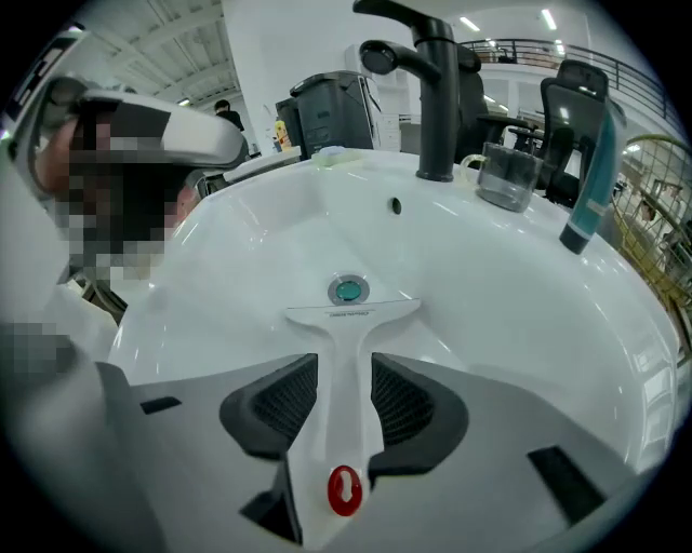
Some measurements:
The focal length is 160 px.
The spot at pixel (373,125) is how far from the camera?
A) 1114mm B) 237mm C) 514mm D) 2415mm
A
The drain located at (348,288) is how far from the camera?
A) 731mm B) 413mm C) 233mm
C
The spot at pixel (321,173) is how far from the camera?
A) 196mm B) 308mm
B
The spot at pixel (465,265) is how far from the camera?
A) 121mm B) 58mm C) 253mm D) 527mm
A
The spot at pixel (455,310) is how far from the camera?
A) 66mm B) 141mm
B
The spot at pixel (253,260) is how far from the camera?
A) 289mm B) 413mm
A
